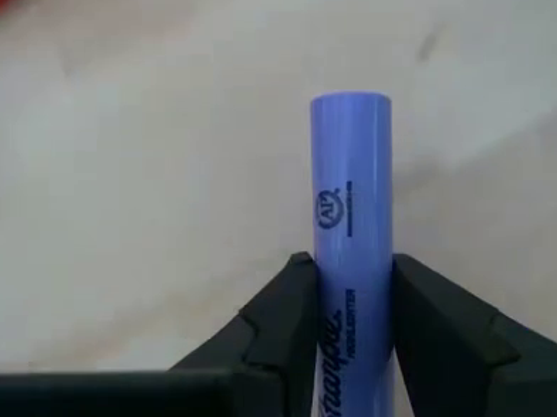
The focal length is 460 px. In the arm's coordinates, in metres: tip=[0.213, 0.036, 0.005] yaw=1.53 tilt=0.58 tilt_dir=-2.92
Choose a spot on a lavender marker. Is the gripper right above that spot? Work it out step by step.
Lavender marker: at (353, 156)
Where the gripper would land: (347, 270)
Offset right in the image ≈ 0.003 m
Offset up in the image ≈ 0.022 m
Image right, in the arm's axes = (cos(yaw), sin(yaw)) = (cos(1.53), sin(1.53)) = (0.041, 0.999)
Image up, in the arm's axes = (-sin(yaw), cos(yaw)) = (-0.999, 0.041)
Move = offset right × image right + offset up × image up = 0.003 × (0.041, 0.999) + 0.022 × (-0.999, 0.041) = (-0.022, 0.004) m
Goal = tip + move = (0.213, 0.036) + (-0.022, 0.004) = (0.191, 0.040) m
Length of the move = √((-0.022)² + 0.004²) = 0.022 m
Lined up (within 0.02 m)? 0.022 ≥ 0.02, so no
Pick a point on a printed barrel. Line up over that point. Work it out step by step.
Printed barrel: at (343, 307)
Where the gripper would land: (347, 270)
Offset right in the image ≈ 0.000 m
Offset up in the image ≈ -0.007 m
Image right, in the arm's axes = (cos(yaw), sin(yaw)) = (cos(1.53), sin(1.53)) = (0.041, 0.999)
Image up, in the arm's axes = (-sin(yaw), cos(yaw)) = (-0.999, 0.041)
Move = offset right × image right + offset up × image up = 0.000 × (0.041, 0.999) + (-0.007) × (-0.999, 0.041) = (0.007, 0.000) m
Goal = tip + move = (0.213, 0.036) + (0.007, 0.000) = (0.220, 0.036) m
Length of the move = √(0.007² + 0.000²) = 0.007 m
Lined up before the move (within 0.02 m)? 0.007 < 0.02, so yes
